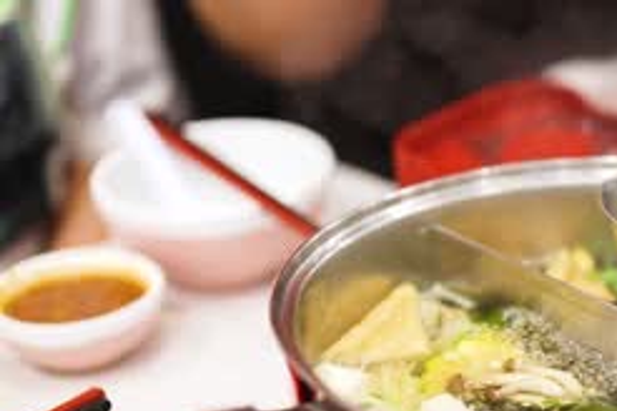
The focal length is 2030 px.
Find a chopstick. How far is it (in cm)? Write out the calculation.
Position in the image: (232, 176)
Edge pixels: (149, 119), (314, 231)
Size in the image = √((314 − 149)² + (231 − 119)²) = 199 px
Actual size ≈ 10.6 cm
Depth = focal length × actual size ÷ size in the image = 2030 × 10.6 ÷ 199 = 108.1 cm
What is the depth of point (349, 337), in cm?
95.8
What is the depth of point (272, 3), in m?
1.519
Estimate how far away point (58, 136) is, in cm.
144.4
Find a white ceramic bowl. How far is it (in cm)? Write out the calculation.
Position in the image: (216, 206)
Edge pixels: (111, 231), (334, 166)
Size in the image = √((334 − 111)² + (231 − 166)²) = 232 px
Actual size ≈ 13.0 cm
Depth = focal length × actual size ÷ size in the image = 2030 × 13.0 ÷ 232 = 113.8 cm
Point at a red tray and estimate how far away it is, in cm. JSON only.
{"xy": [532, 131], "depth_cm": 124.4}
